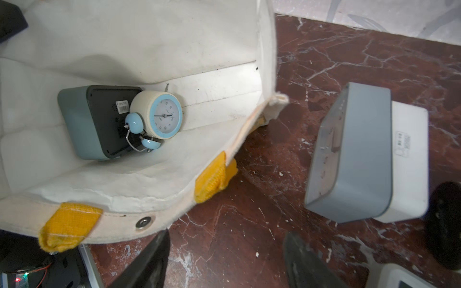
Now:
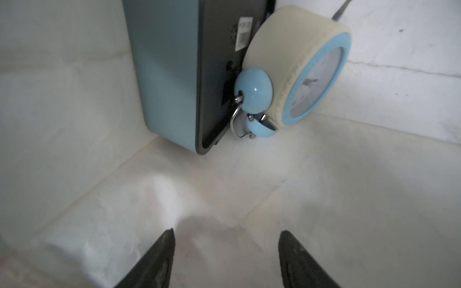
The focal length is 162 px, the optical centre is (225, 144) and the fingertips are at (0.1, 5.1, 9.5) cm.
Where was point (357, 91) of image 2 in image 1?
[197, 115]
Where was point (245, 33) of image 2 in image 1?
[124, 106]
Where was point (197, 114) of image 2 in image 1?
[100, 141]
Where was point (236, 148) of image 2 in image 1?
[144, 160]
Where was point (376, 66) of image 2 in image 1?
[199, 103]
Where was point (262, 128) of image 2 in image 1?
[149, 141]
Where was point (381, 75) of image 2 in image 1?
[202, 106]
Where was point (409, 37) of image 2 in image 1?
[202, 90]
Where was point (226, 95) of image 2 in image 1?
[121, 133]
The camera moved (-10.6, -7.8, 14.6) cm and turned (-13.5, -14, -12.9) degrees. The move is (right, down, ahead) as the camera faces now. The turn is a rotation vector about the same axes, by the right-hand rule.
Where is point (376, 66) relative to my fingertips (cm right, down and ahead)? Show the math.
Match in image 1: (199, 103)
Lens distortion: small
With the camera's turn undone = (199, 103) rotated by (13.5, 14, 12.9) degrees = (253, 58)
Shift in x = 253 - 376 = -123 px
Pixels from centre = 253 - 225 = 28 px
Depth = (focal length × move right - pixels from centre × move ahead) / shift = (162 × (-10.6) - 28 × 14.6) / (-123) = (-1717.2 - 408.8) / (-123) = -2126 / (-123) = 17.3 cm
Right of the camera ≈ 16.2 cm
Down from the camera ≈ -7.8 cm
Offset = (right, down, depth) - fingertips = (16.2, -7.8, 17.3) - (0.1, 5.1, 9.5) = (16.1, -12.9, 7.8) cm
Between the fingers? no
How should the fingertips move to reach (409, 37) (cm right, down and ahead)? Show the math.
Match in image 1: (202, 90)
Lens distortion: small
With the camera's turn undone = (202, 90) rotated by (13.5, 14, 12.9) degrees = (260, 43)
Shift in x = 260 - 409 = -149 px
Pixels from centre = 260 - 225 = 35 px
Depth = (focal length × move right - pixels from centre × move ahead) / shift = (162 × (-10.6) - 35 × 14.6) / (-149) = (-1717.2 - 511) / (-149) = -2228.2 / (-149) = 15.0 cm
Right of the camera ≈ 17.1 cm
Down from the camera ≈ -9.3 cm
Offset = (right, down, depth) - fingertips = (17.1, -9.3, 15.0) - (0.1, 5.1, 9.5) = (17.0, -14.4, 5.5) cm
Between the fingers? no
